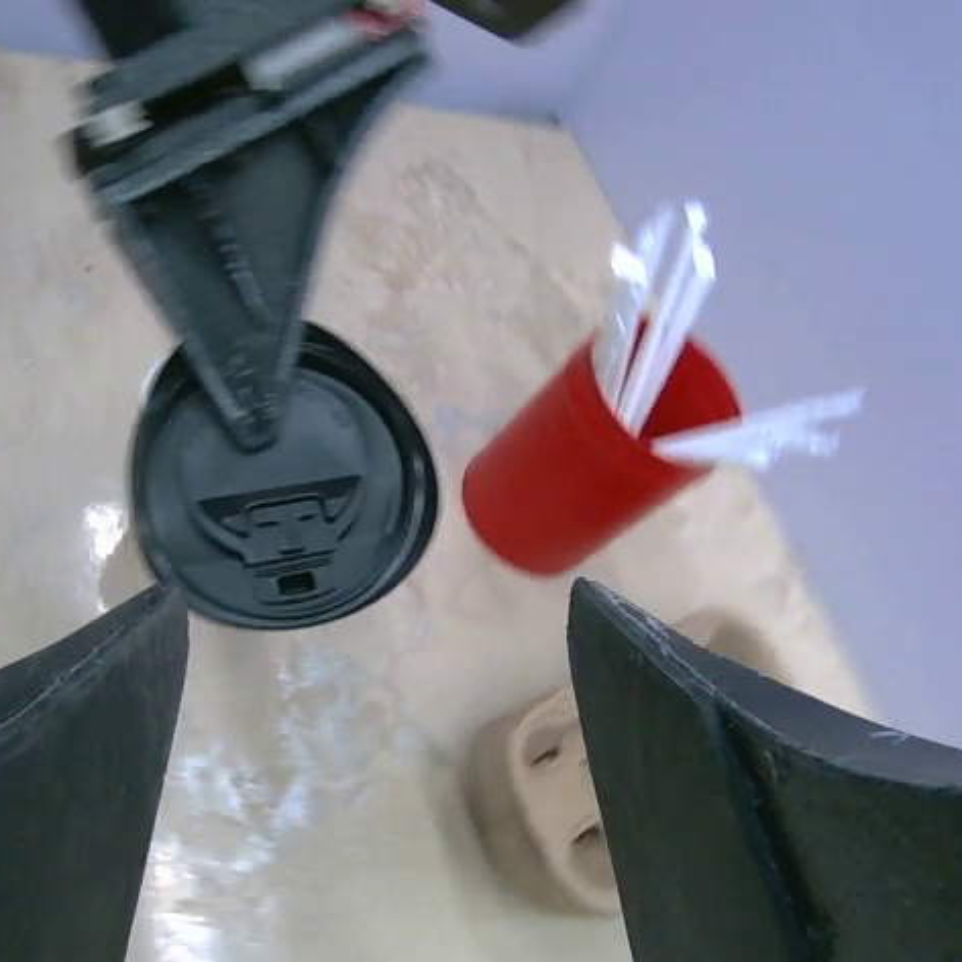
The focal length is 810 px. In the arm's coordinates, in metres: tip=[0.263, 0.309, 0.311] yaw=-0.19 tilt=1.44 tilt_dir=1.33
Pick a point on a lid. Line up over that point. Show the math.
Lid: at (288, 535)
Going straight down, the gripper lands at: (186, 843)
Error right in the picture ≈ -0.003 m
Error up in the picture ≈ 0.053 m
Picture right, in the arm's axes = (cos(yaw), sin(yaw)) = (cos(-0.19), sin(-0.19)) = (0.982, -0.189)
Picture up, in the arm's axes = (-sin(yaw), cos(yaw)) = (0.189, 0.982)
Move = error right * picture right + error up * picture up = -0.003 * (0.982, -0.189) + 0.053 * (0.189, 0.982) = (0.007, 0.053) m
Goal = tip + move = (0.263, 0.309) + (0.007, 0.053) = (0.270, 0.362) m
Distance to move = sqrt(0.007^2 + 0.053^2) = 0.053 m
Lined up before the move (within 0.02 m)? 0.053 >= 0.02, so no
